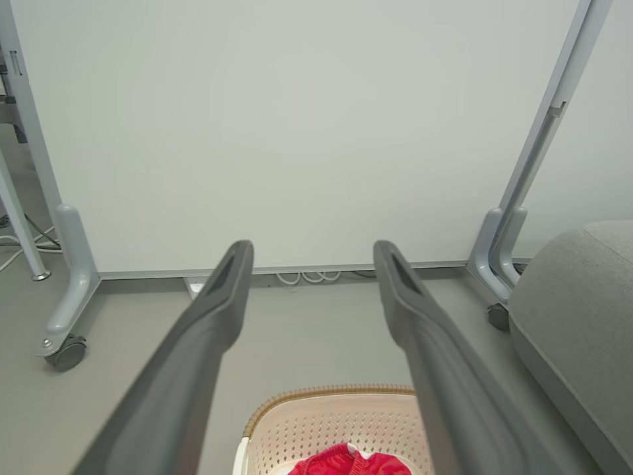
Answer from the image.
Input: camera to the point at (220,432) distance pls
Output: 21 in
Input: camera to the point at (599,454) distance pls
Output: 18 in
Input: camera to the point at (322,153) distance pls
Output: 25 in
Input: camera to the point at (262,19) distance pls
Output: 20 in
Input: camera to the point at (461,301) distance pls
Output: 33 in
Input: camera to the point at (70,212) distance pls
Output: 24 in
